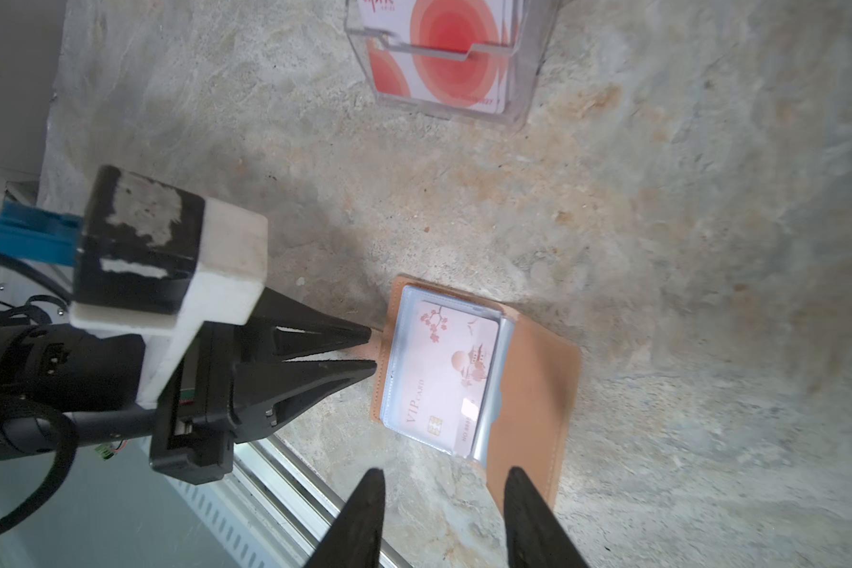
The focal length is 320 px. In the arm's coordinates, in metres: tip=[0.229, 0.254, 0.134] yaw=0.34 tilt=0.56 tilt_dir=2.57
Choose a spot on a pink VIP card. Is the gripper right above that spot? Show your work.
Pink VIP card: pixel (443, 371)
Spot straight below the gripper: (508, 378)
Offset right in the picture ≈ -0.046 m
Offset up in the picture ≈ -0.001 m
Picture right, in the arm's axes = (cos(yaw), sin(yaw)) = (cos(0.34), sin(0.34)) = (0.943, 0.333)
Picture up, in the arm's axes = (-sin(yaw), cos(yaw)) = (-0.333, 0.943)
Move = offset right × picture right + offset up × picture up = -0.046 × (0.943, 0.333) + (-0.001) × (-0.333, 0.943) = (-0.043, -0.016) m
Target = tip + move = (0.229, 0.254) + (-0.043, -0.016) = (0.186, 0.238) m
Distance to move = √((-0.043)² + (-0.016)²) = 0.046 m
Lined up (within 0.02 m)? 0.046 ≥ 0.02, so no
